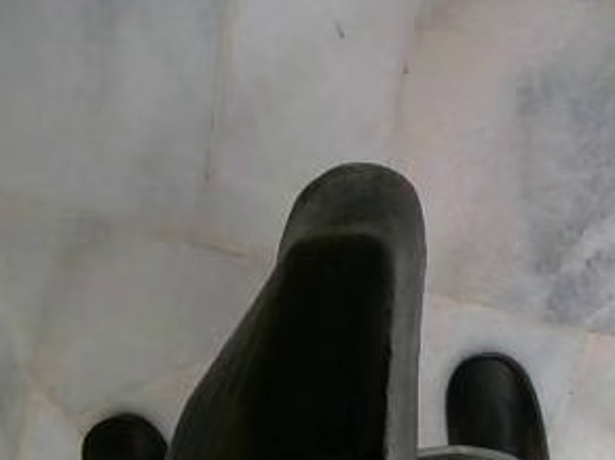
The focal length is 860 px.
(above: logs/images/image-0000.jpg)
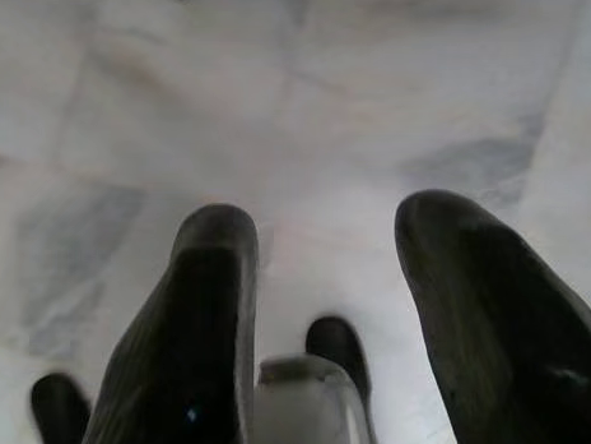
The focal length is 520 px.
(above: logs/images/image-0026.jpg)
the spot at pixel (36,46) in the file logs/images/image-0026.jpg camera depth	77.5 centimeters
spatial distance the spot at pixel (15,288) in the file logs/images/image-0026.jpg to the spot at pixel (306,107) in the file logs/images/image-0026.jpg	46.3 centimeters
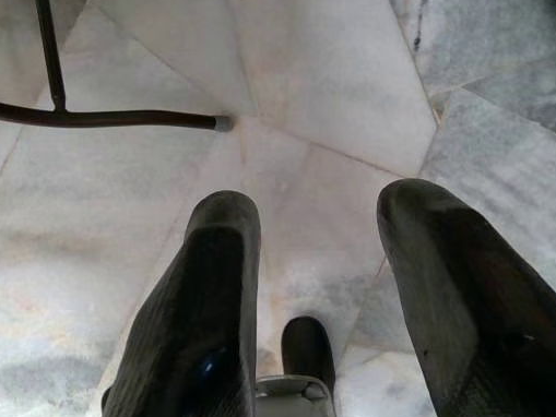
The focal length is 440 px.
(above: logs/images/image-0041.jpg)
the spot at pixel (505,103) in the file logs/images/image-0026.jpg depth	66.4 centimeters
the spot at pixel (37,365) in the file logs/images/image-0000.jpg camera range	74.9 centimeters
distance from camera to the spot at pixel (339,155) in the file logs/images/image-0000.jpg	68.7 centimeters
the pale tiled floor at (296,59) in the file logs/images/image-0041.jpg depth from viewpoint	72.6 centimeters
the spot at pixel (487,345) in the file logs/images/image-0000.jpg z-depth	64.8 centimeters
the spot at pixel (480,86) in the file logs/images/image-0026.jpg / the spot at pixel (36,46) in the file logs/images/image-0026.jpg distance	65.1 centimeters
